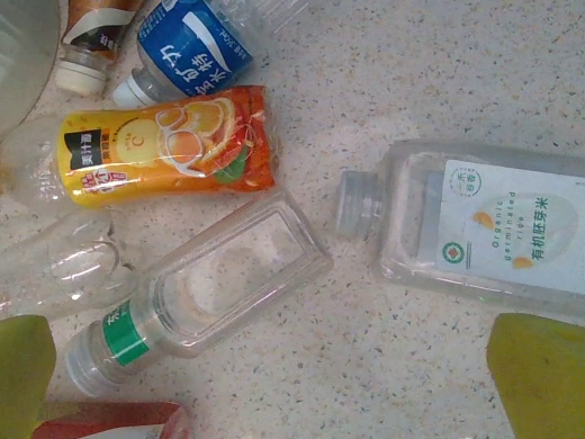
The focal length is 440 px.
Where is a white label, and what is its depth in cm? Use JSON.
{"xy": [529, 227], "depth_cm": 22.9}
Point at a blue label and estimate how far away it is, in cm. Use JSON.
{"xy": [185, 38], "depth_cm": 25.9}
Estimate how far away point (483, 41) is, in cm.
30.1
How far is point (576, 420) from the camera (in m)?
0.069
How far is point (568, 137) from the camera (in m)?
0.284
